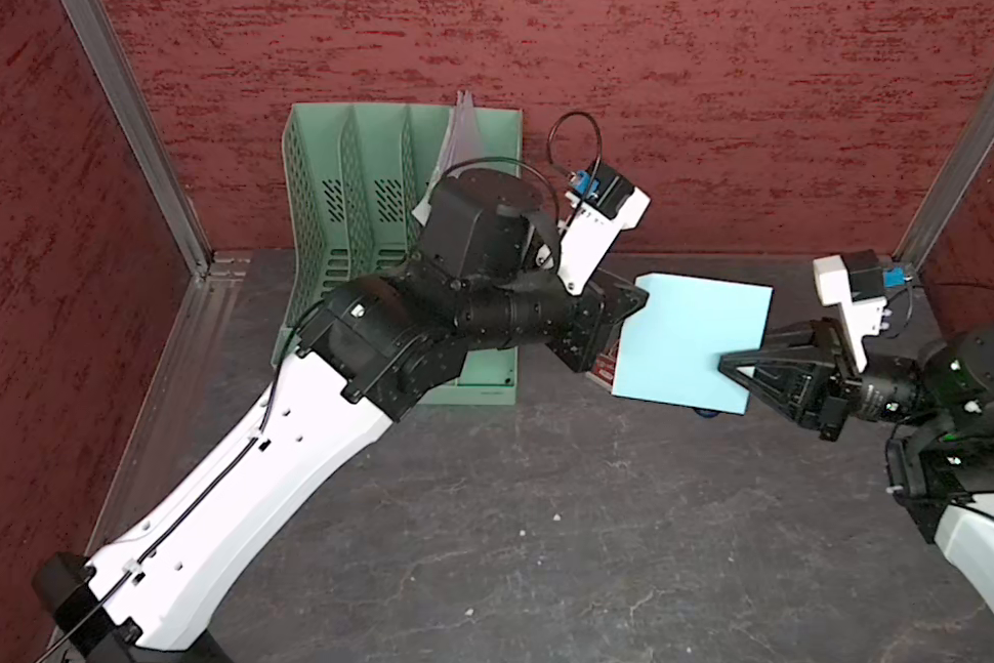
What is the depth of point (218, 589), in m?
0.433
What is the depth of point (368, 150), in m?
1.103
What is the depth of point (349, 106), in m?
1.044
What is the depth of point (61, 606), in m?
0.409
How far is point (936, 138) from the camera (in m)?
1.092
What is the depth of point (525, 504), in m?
0.956
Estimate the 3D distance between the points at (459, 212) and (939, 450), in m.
0.423
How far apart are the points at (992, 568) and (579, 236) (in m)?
0.373
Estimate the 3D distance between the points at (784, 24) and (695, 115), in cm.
16.4
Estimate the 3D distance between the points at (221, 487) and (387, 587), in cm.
51.1
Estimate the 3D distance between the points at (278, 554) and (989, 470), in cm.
76.0
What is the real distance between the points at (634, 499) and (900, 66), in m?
0.682
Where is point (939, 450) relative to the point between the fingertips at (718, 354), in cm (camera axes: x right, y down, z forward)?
15.8, 7.3, -5.6
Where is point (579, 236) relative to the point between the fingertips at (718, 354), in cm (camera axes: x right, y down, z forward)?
-12.8, -8.9, -9.9
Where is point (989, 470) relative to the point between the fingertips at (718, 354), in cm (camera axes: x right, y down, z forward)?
19.4, 8.8, -6.2
